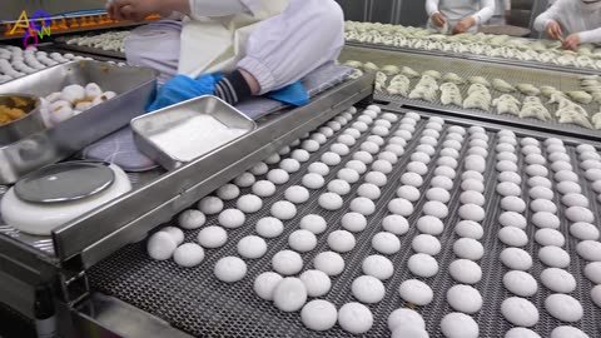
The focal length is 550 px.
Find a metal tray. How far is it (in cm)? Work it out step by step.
Location: (174, 123)
Opposite edges: (135, 140), (251, 119)
Size in the image = √((251 − 135)² + (140 − 119)²) = 118 px
Actual size ≈ 21.1 cm
Distance = focal length × actual size / size in the image = 550 × 21.1 / 118 = 98.3 cm
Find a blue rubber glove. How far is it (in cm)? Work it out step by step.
Location: (184, 90)
Opposite edges: (147, 107), (222, 76)
Size in the image = √((222 − 147)² + (107 − 76)²) = 81 px
Actual size ≈ 15.6 cm
Distance = focal length × actual size / size in the image = 550 × 15.6 / 81 = 105.9 cm
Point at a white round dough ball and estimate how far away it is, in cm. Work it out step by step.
Location: (354, 318)
Opposite edges: (338, 313), (372, 323)
Size in the image = √((372 − 338)² + (323 − 313)²) = 35 px
Actual size ≈ 4.5 cm
Distance = focal length × actual size / size in the image = 550 × 4.5 / 35 = 70.7 cm
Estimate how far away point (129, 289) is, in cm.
72.9
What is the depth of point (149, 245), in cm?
78.9
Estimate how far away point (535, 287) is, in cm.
75.1
